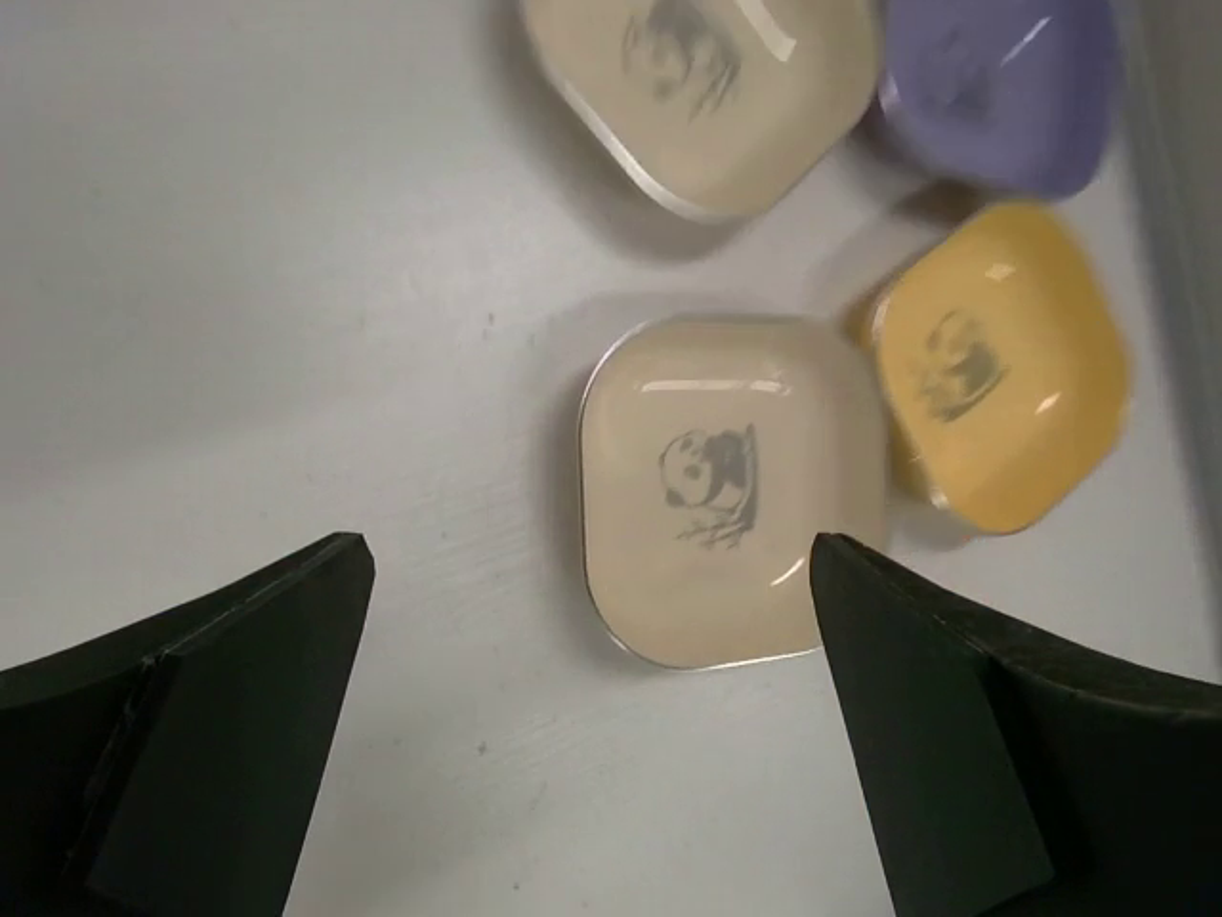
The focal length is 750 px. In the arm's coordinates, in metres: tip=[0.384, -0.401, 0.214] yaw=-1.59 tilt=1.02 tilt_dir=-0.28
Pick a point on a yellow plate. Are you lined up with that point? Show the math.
Yellow plate: pixel (993, 363)
Going straight down, the gripper lands at: (448, 539)
Gap right in the image: about 0.278 m
Gap up in the image: about 0.088 m
Image right, in the arm's axes = (cos(yaw), sin(yaw)) = (cos(-1.59), sin(-1.59)) = (-0.019, -1.000)
Image up, in the arm's axes = (-sin(yaw), cos(yaw)) = (1.000, -0.019)
Move = gap right * image right + gap up * image up = 0.278 * (-0.019, -1.000) + 0.088 * (1.000, -0.019) = (0.083, -0.280) m
Target = tip + move = (0.384, -0.401) + (0.083, -0.280) = (0.467, -0.681) m
Distance to move = sqrt(0.083^2 + (-0.280)^2) = 0.292 m
Lined up (within 0.02 m)? 0.292 >= 0.02, so no
